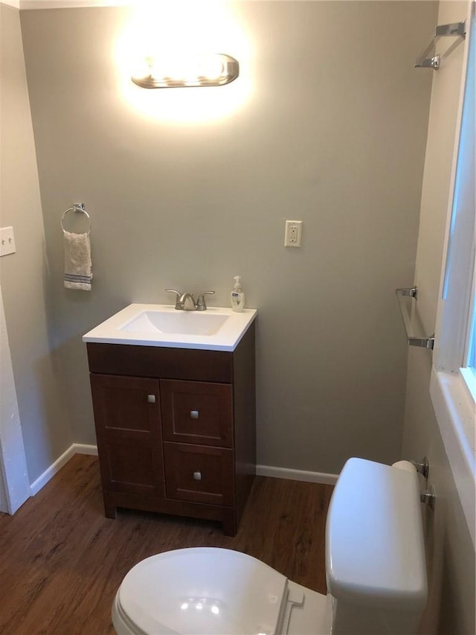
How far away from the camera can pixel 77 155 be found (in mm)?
2221

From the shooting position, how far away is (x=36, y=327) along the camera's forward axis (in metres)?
2.35

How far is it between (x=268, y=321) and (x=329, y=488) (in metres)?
0.87

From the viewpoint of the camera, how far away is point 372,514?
114 cm

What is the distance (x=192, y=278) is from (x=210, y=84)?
802 mm

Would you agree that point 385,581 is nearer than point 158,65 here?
Yes

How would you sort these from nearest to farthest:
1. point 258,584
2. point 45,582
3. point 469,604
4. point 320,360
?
point 469,604, point 258,584, point 45,582, point 320,360

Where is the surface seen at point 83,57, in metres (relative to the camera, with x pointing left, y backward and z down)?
(0.64, -2.09, -1.08)

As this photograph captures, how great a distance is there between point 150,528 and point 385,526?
4.37 ft

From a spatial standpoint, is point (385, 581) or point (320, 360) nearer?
point (385, 581)

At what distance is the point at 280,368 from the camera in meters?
2.30

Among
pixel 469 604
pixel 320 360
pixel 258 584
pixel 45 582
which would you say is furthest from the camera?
pixel 320 360

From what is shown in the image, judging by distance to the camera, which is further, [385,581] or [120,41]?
[120,41]

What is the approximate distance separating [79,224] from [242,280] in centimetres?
80

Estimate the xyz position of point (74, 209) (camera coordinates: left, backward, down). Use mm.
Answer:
(749, -2285, -493)

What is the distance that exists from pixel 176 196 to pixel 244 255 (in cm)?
39

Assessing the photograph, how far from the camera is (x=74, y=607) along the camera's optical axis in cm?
176

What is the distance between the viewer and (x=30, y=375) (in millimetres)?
2324

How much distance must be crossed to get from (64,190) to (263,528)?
1.74 metres

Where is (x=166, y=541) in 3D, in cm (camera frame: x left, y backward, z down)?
(30, -207, 93)

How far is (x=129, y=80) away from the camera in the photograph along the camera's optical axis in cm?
207

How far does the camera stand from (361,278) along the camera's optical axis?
2.10 m

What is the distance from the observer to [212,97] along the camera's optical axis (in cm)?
202
